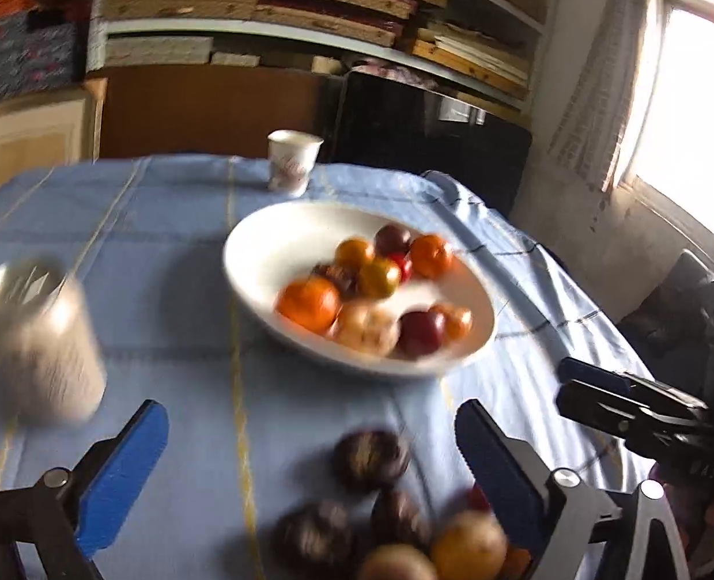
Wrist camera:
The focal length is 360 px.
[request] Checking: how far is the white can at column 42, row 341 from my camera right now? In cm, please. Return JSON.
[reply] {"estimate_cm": 11.6}
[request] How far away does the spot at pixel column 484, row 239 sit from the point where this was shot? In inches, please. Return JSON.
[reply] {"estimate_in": 22.0}
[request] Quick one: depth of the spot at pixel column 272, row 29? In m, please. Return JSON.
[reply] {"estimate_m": 0.982}
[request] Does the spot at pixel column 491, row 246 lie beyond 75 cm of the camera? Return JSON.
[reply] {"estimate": false}
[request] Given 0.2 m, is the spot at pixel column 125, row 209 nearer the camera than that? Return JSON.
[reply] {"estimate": false}
